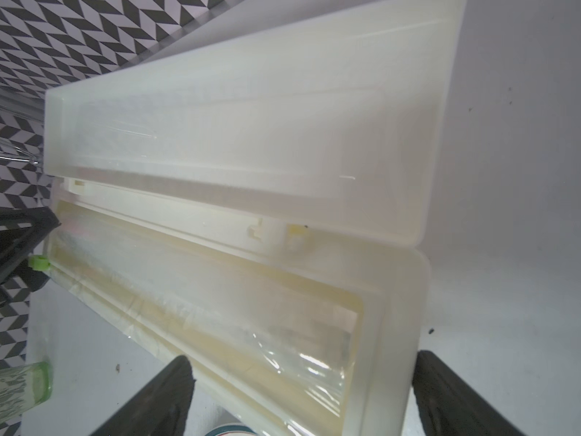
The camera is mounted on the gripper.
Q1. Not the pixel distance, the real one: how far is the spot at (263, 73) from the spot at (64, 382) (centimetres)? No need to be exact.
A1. 51 centimetres or so.

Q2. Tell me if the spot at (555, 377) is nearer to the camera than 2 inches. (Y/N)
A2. N

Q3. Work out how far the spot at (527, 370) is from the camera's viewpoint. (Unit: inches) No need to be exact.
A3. It's 5 inches away.

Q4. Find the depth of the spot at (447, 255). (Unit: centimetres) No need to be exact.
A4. I'd say 16 centimetres.

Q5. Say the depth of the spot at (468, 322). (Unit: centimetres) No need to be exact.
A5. Estimated at 15 centimetres.

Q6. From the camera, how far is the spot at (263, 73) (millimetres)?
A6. About 136 millimetres.

